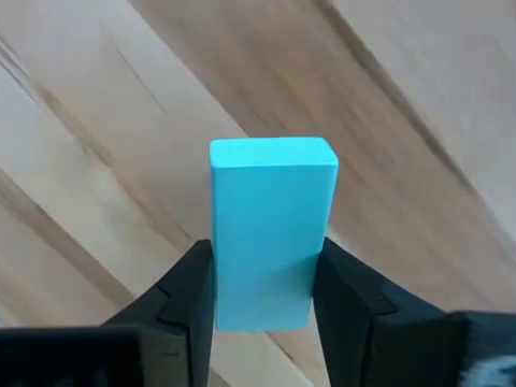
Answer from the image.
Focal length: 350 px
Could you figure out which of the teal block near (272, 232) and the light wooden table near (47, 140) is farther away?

light wooden table

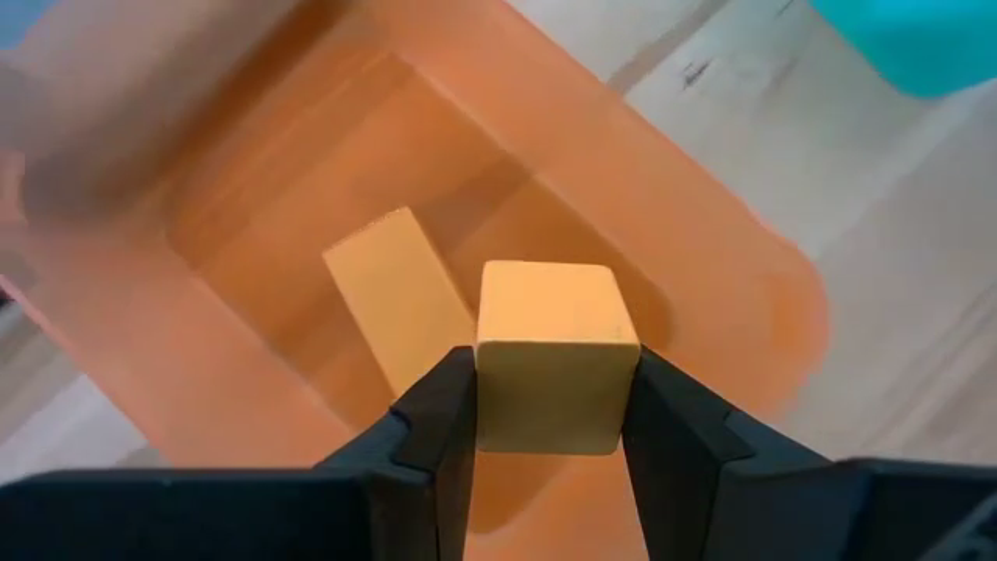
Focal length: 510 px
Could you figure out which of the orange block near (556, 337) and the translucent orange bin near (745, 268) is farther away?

translucent orange bin

